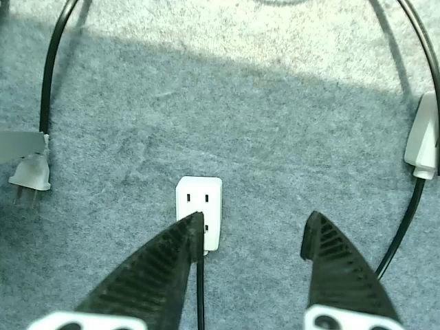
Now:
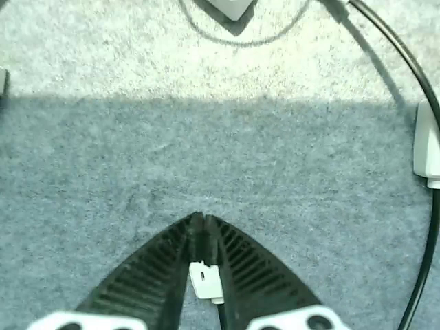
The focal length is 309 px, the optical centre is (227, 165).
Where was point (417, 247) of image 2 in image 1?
[390, 228]
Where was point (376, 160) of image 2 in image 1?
[372, 142]
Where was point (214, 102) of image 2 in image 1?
[226, 56]
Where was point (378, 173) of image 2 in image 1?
[371, 155]
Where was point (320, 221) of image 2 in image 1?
[308, 191]
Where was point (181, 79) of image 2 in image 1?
[196, 26]
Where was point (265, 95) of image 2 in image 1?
[279, 59]
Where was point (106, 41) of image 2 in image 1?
out of view
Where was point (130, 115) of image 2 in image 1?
[137, 55]
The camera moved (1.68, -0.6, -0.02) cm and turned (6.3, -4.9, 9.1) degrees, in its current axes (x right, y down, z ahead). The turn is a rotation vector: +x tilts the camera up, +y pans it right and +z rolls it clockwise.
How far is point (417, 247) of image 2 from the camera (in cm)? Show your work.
Same point in image 1: (390, 228)
Lens distortion: small
With the camera's turn undone = (390, 228) rotated by (-6.3, 4.9, -9.1) degrees = (442, 237)
Shift in x = 442 − 417 = 25 px
Pixels from centre = 442 − 227 = 215 px
Depth = (focal length × move right − pixels from centre × move ahead) / shift = (309 × 1.68 − 215 × (-0.02)) / 25 = (519.12 − (-4.3)) / 25 = 523.42 / 25 = 20.9 cm
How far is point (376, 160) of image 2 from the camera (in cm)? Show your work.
Same point in image 1: (372, 142)
Lens distortion: small
With the camera's turn undone = (372, 142) rotated by (-6.3, 4.9, -9.1) degrees = (401, 150)
Shift in x = 401 − 376 = 25 px
Pixels from centre = 401 − 227 = 174 px
Depth = (focal length × move right − pixels from centre × move ahead) / shift = (309 × 1.68 − 174 × (-0.02)) / 25 = (519.12 − (-3.48)) / 25 = 522.6 / 25 = 20.9 cm
